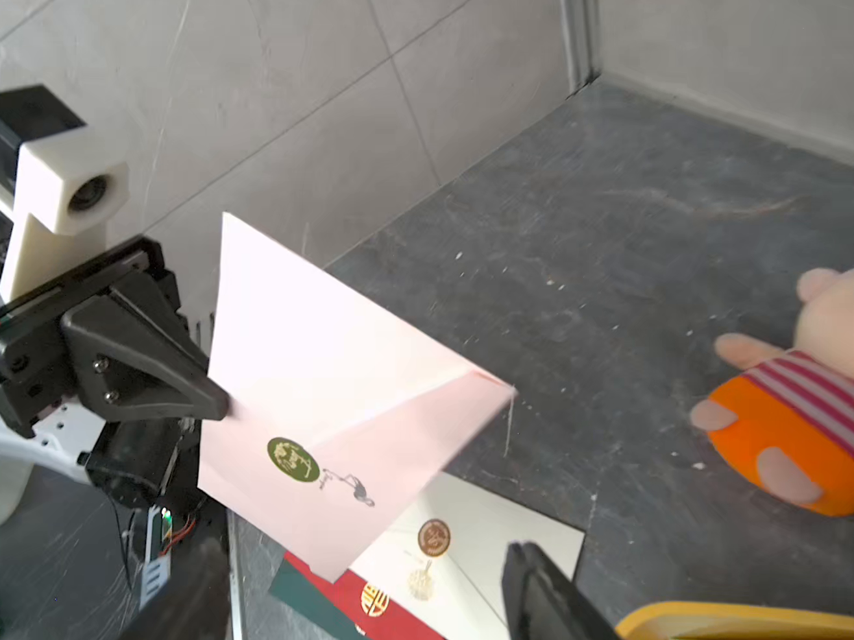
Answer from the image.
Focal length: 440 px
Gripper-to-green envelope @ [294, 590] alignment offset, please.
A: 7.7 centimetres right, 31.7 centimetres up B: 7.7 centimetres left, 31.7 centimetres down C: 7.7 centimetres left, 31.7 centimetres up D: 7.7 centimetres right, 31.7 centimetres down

B

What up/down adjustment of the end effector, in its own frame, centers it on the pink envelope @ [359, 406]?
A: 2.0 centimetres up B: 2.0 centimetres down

B

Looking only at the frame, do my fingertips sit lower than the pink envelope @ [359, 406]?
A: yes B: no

A

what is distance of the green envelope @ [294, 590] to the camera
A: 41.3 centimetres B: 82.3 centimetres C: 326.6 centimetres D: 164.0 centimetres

A

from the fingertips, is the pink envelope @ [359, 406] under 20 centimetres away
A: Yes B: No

A

